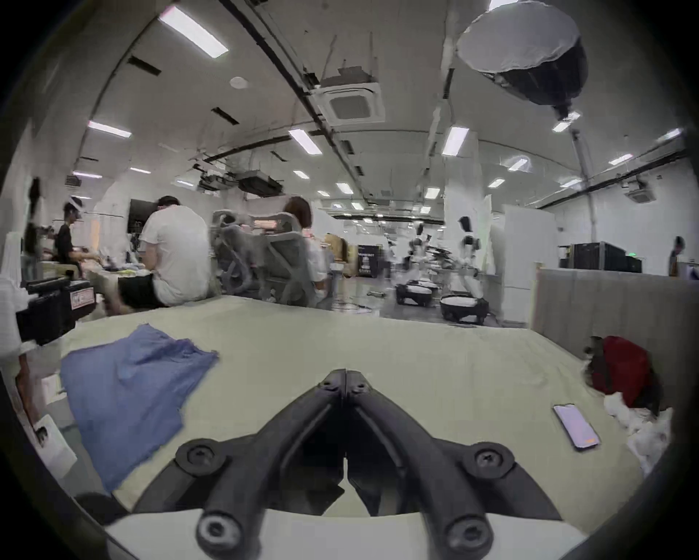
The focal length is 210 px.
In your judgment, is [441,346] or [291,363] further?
[441,346]

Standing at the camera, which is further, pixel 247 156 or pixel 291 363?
pixel 247 156

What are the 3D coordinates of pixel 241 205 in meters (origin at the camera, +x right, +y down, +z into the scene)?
(-4.168, -2.860, 6.951)

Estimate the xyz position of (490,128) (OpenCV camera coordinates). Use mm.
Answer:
(4017, -4323, 3920)

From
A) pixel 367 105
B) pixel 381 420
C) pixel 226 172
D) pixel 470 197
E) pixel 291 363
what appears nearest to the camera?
pixel 381 420

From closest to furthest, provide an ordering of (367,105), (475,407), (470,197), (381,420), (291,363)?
1. (381,420)
2. (475,407)
3. (291,363)
4. (367,105)
5. (470,197)

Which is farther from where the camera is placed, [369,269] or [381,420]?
[369,269]

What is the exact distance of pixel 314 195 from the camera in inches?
313.79

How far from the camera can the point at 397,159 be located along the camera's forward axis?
6449mm

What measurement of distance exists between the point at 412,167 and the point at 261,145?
5.187m

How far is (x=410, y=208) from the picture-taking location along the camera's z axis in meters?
7.557

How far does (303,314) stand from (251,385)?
64.6 centimetres

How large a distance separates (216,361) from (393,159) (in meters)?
7.722

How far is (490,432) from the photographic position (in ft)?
0.867

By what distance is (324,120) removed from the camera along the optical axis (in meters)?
3.659

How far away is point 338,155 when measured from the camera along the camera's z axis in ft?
16.316

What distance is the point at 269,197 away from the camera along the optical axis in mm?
7078

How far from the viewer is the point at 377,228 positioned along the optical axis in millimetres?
7690

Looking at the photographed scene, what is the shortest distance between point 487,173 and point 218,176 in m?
9.120

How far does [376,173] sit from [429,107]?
3835mm

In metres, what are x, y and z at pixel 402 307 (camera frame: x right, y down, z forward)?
(0.927, 0.473, 3.521)

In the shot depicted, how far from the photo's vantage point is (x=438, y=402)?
38.4cm

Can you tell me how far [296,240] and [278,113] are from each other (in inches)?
218.76
